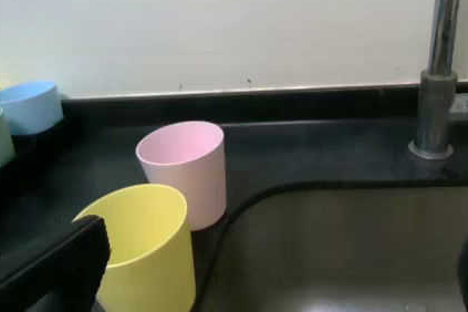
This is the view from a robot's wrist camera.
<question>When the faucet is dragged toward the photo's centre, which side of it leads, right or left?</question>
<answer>left</answer>
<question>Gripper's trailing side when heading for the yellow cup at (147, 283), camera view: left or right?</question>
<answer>right</answer>
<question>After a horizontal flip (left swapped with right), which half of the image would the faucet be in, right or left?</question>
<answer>left</answer>
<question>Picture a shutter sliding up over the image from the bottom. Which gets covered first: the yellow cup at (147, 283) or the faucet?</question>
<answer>the yellow cup</answer>
